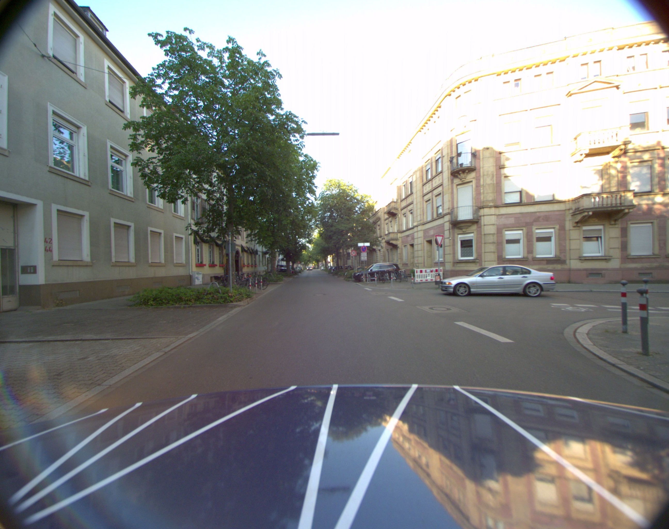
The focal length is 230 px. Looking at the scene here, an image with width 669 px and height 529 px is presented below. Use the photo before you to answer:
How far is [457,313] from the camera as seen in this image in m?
7.77

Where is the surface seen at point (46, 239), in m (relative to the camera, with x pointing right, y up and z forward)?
(-10.44, 1.00, 8.46)

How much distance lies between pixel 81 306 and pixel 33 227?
3.32 meters

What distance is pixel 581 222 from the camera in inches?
545

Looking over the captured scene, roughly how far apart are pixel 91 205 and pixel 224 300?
747cm

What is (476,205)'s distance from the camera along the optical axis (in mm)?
15894

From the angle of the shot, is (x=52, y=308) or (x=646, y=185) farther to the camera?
(x=646, y=185)

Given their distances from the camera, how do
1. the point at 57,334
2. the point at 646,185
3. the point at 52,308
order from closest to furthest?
the point at 57,334 < the point at 52,308 < the point at 646,185

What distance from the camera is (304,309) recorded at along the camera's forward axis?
8.98m

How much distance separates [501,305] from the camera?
879 cm

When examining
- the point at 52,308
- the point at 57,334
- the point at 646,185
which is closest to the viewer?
the point at 57,334

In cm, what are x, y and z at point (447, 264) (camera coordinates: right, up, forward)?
(845, 17, 1773)

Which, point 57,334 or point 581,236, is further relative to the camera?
point 581,236

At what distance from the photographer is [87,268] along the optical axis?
390 inches

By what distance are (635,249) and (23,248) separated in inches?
1136

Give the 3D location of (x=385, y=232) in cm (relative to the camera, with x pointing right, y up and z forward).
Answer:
(698, 481, 3286)

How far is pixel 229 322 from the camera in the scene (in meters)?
7.39

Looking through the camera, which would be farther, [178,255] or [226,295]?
[178,255]

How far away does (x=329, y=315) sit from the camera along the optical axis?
7692 mm

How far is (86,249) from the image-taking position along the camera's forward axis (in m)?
9.93

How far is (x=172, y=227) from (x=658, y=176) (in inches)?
1168

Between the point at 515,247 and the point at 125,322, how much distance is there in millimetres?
20388

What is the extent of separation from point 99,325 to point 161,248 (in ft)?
30.8
